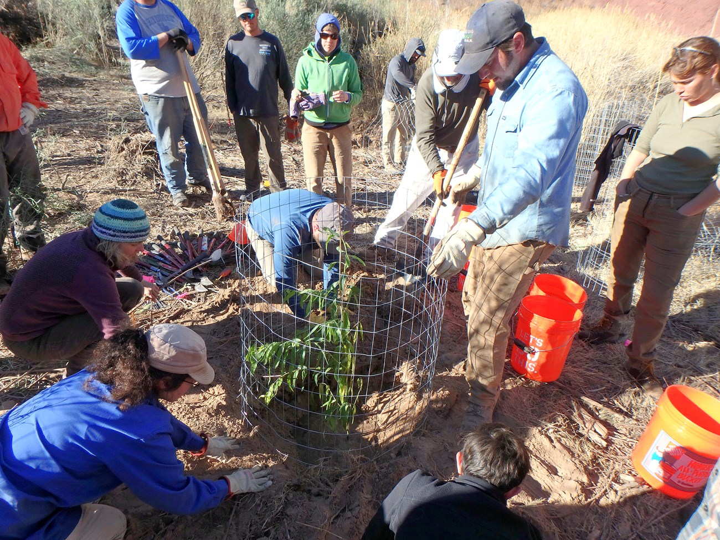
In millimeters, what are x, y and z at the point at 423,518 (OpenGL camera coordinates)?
(220, -862, -1527)

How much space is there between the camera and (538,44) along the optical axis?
2158 mm

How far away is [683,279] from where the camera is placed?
435cm

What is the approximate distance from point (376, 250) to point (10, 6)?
1095cm

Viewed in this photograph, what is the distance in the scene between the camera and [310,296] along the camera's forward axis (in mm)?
2490

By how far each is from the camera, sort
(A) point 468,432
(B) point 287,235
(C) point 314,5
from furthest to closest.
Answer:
(C) point 314,5
(B) point 287,235
(A) point 468,432

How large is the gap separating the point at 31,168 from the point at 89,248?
2.27 meters

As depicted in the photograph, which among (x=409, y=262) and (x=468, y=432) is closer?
(x=468, y=432)

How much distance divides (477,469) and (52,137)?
7.06m

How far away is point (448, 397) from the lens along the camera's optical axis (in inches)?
114

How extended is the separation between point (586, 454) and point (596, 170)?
2.07 m

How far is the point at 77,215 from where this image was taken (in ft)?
14.9

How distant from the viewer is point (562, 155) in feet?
6.75

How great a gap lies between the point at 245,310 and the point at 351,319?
0.87m

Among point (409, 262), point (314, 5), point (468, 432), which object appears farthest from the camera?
point (314, 5)

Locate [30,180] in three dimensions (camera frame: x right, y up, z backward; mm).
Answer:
(-2905, 785, -3871)

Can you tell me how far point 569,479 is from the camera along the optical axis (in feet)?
8.21

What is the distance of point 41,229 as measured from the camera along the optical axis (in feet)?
13.2

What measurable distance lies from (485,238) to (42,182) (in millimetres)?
4867

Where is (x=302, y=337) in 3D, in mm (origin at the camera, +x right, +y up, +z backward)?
(-345, -404, -2648)

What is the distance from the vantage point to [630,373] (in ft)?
10.5

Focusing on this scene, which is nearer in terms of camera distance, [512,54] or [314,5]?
[512,54]

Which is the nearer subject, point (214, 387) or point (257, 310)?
point (214, 387)
